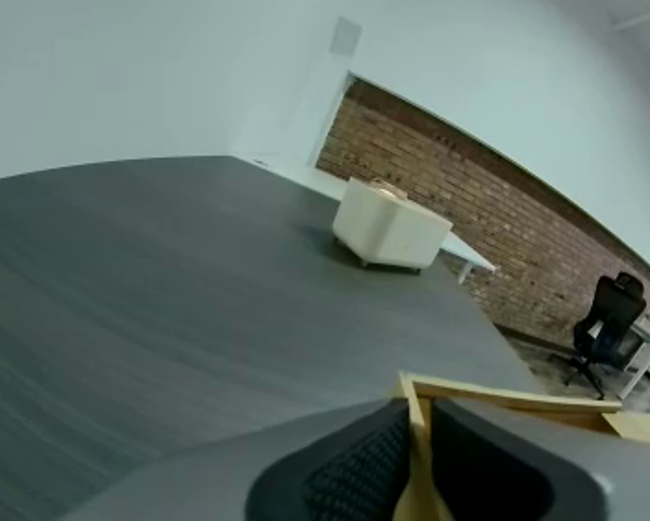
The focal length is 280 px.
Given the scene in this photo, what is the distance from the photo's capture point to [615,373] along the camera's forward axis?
1.990 meters

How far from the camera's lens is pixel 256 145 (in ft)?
4.162

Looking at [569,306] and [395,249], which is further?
[569,306]

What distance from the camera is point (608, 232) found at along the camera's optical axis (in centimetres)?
179.2

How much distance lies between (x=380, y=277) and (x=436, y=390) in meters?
0.364

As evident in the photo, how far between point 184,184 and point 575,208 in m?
2.746

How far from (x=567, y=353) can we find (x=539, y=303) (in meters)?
0.926

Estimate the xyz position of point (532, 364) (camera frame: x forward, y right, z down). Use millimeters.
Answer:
(1860, 1716, 917)

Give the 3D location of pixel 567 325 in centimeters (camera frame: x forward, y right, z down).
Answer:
(216.3, 248.8, 70.2)

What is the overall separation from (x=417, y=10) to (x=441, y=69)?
439mm

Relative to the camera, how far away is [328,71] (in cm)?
157.0

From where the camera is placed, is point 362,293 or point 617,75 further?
point 617,75

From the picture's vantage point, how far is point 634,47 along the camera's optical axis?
43.20 inches

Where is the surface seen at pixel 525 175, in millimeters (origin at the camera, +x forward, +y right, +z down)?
(1790, 1533, -714)

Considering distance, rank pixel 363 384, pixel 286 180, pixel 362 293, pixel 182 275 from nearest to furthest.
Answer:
pixel 363 384 → pixel 182 275 → pixel 362 293 → pixel 286 180

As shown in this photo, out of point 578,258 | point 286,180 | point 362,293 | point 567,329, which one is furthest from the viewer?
point 567,329

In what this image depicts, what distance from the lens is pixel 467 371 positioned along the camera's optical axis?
0.935ft

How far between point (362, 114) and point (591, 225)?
229.2cm

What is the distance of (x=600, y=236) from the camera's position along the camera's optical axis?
1.827m

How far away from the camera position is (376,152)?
189.3 centimetres

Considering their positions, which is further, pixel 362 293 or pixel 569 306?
pixel 569 306

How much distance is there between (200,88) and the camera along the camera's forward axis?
677 millimetres

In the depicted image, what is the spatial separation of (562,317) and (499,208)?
1473mm
